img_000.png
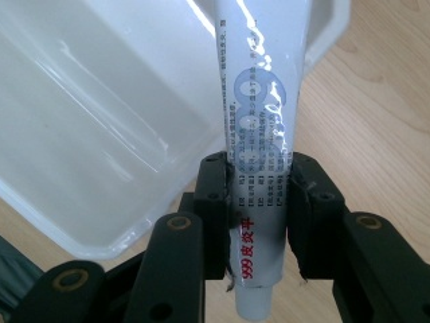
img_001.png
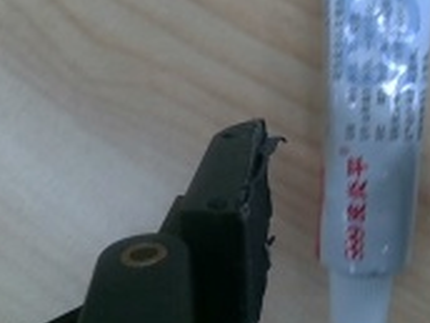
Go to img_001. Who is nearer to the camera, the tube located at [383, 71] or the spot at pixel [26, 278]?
The tube located at [383, 71].
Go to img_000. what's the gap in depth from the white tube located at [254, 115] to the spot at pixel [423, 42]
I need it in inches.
5.8 inches.
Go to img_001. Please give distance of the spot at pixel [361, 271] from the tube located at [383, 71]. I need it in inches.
It comes to 1.7 inches.
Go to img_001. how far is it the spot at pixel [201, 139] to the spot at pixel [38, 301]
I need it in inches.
I'd say 2.4 inches.
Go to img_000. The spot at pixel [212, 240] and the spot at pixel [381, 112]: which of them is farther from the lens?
That's the spot at pixel [381, 112].
